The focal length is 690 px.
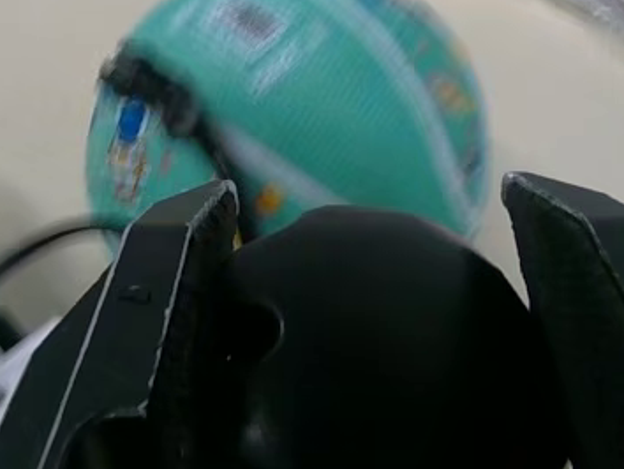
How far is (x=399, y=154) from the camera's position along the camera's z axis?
24.1 centimetres

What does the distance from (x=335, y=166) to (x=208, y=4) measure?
8.0 centimetres

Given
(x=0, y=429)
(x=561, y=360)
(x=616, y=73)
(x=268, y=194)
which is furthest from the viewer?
(x=616, y=73)

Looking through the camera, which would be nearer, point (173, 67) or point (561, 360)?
point (561, 360)

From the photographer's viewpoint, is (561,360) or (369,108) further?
(369,108)

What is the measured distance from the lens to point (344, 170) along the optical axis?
23.6 cm

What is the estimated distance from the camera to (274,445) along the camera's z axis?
7.1 centimetres

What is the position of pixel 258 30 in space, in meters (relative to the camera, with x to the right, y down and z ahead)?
(-0.019, -0.072, 0.240)

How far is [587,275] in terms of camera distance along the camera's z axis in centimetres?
7.1

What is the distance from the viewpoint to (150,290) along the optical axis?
6.6 centimetres

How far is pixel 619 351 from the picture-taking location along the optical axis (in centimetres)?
6.5

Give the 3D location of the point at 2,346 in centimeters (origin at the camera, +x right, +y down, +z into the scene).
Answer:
(-11.4, 4.1, 25.7)

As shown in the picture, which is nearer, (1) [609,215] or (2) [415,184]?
(1) [609,215]

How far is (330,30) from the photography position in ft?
0.784

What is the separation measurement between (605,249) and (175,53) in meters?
0.204

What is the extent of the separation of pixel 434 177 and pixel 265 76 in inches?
2.76

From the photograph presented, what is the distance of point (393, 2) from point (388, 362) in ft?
0.707

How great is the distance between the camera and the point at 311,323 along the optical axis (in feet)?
0.249

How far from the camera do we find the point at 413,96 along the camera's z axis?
243 millimetres

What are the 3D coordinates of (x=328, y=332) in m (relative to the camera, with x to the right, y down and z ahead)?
(0.002, 0.010, 0.075)

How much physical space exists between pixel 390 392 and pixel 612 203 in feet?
0.104

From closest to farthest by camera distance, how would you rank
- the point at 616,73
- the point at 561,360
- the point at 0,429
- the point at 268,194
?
the point at 0,429, the point at 561,360, the point at 268,194, the point at 616,73

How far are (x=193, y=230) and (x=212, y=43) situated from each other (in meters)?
0.182
